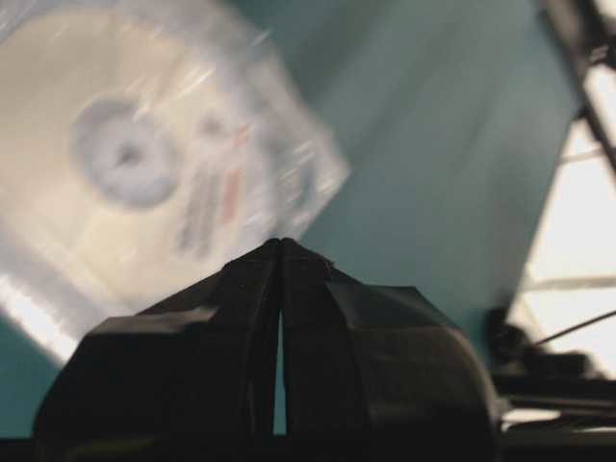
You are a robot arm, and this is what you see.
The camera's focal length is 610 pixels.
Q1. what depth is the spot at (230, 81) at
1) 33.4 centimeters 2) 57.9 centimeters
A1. 1

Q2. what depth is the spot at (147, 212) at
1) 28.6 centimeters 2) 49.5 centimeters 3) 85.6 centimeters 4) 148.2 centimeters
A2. 1

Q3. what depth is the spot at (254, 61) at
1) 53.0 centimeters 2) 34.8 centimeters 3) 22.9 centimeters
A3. 2

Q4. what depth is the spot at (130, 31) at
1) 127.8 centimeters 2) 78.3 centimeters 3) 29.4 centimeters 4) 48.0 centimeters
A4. 3

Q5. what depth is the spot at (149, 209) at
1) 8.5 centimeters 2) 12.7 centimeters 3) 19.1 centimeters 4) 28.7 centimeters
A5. 4

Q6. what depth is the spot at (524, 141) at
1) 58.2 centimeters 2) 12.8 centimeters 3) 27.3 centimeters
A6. 1

